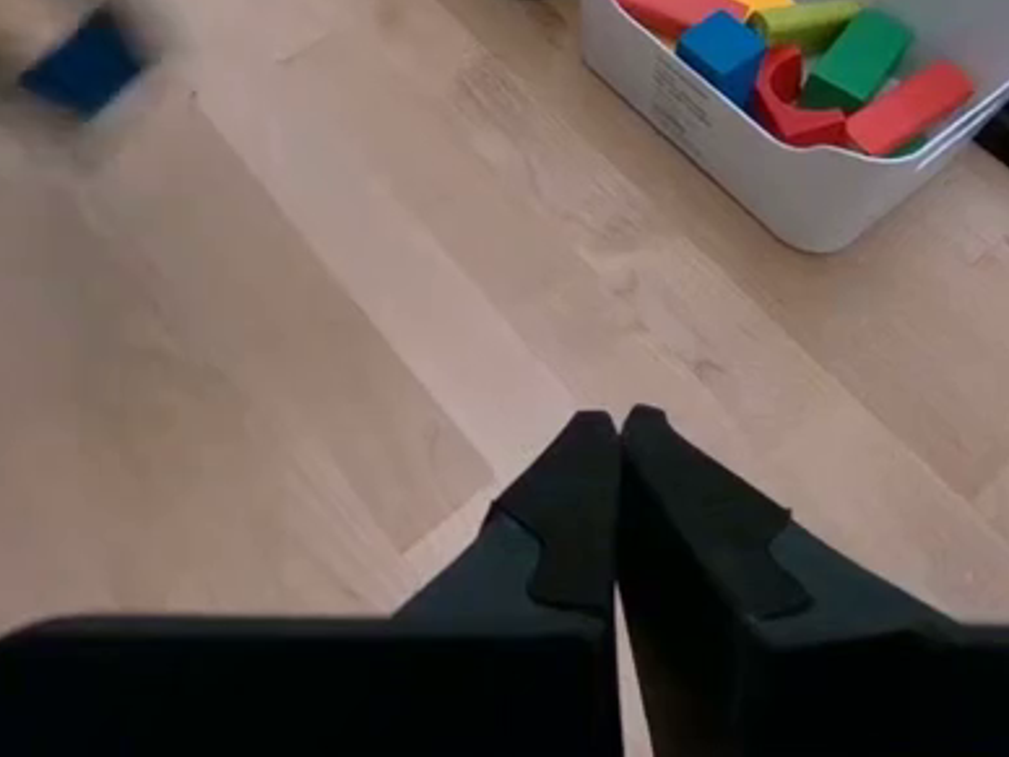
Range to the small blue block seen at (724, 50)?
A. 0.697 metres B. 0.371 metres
B
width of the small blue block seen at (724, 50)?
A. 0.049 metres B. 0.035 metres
B
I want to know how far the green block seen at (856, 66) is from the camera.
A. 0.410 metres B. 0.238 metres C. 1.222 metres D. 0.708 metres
A
